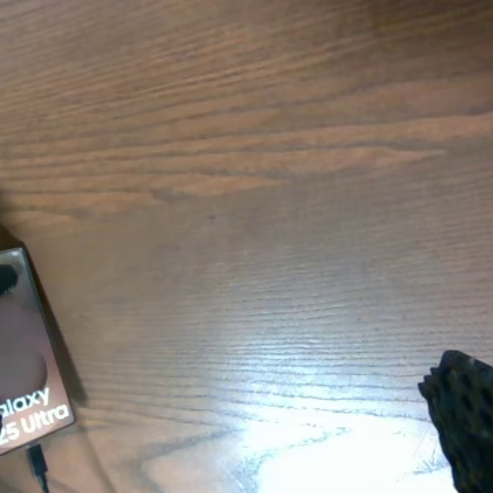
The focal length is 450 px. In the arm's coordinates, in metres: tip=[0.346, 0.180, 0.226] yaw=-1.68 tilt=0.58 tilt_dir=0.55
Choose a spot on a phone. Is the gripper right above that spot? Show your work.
Phone: at (0, 347)
Where the gripper would land: (319, 299)
Gap right in the image ≈ -0.262 m
Gap up in the image ≈ -0.050 m
Image right, in the arm's axes = (cos(yaw), sin(yaw)) = (cos(-1.68), sin(-1.68)) = (-0.109, -0.994)
Image up, in the arm's axes = (-sin(yaw), cos(yaw)) = (0.994, -0.109)
Move = gap right × image right + gap up × image up = -0.262 × (-0.109, -0.994) + (-0.050) × (0.994, -0.109) = (-0.021, 0.266) m
Target = tip + move = (0.346, 0.180) + (-0.021, 0.266) = (0.325, 0.446) m
Distance to move = √((-0.021)² + 0.266²) = 0.267 m
Lined up (within 0.02 m)? 0.267 ≥ 0.02, so no
